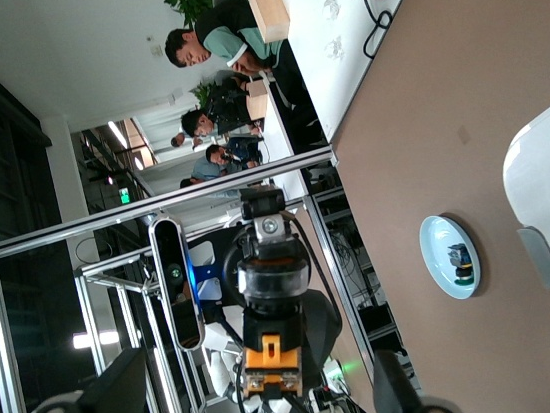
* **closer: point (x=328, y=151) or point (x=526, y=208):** point (x=526, y=208)
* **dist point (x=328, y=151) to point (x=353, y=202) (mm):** 205
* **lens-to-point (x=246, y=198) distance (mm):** 267
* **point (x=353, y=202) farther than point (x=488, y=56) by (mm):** 776
